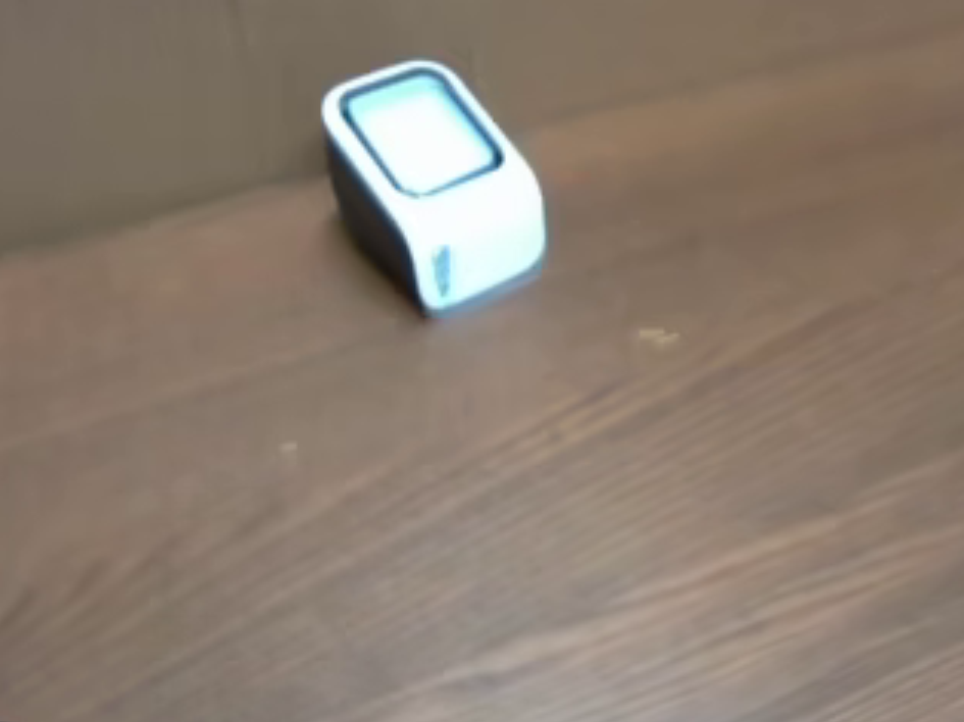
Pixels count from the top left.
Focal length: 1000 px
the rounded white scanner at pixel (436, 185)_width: 110 mm
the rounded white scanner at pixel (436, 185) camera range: 548 mm
